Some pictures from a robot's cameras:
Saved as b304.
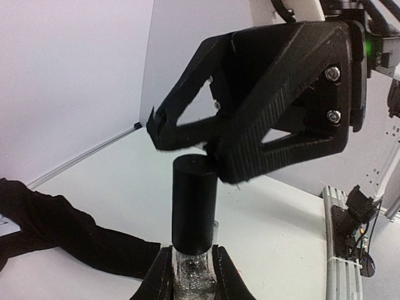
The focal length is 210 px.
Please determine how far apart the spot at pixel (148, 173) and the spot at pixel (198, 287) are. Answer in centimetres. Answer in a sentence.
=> The distance of the spot at pixel (148, 173) from the spot at pixel (198, 287) is about 52.4 cm.
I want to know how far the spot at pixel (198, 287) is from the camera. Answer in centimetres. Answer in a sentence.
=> The spot at pixel (198, 287) sits 6.7 cm from the camera.
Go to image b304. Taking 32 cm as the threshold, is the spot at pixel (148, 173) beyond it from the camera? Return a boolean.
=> true
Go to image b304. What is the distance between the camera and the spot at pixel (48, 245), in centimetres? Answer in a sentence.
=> Relative to the camera, the spot at pixel (48, 245) sits at a depth of 30.6 cm.
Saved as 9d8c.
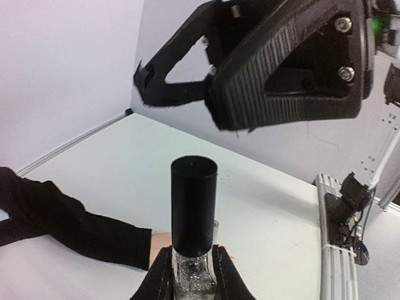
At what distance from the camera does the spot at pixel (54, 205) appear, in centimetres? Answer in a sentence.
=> The spot at pixel (54, 205) appears at a camera distance of 30.1 cm.
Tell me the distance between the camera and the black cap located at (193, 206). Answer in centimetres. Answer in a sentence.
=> The distance from the camera to the black cap located at (193, 206) is 6.4 cm.
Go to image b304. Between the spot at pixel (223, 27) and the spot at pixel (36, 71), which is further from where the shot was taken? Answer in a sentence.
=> Comparing the spot at pixel (36, 71) with the spot at pixel (223, 27), the object at greater depth is the spot at pixel (223, 27).
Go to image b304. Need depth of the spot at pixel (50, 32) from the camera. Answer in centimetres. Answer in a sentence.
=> The camera sees the spot at pixel (50, 32) at a depth of 37.0 cm.
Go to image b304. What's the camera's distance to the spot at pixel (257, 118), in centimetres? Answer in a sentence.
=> From the lens, the spot at pixel (257, 118) is about 7.0 cm away.
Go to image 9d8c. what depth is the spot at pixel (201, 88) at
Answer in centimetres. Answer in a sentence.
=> The distance from the camera to the spot at pixel (201, 88) is 11.4 cm.
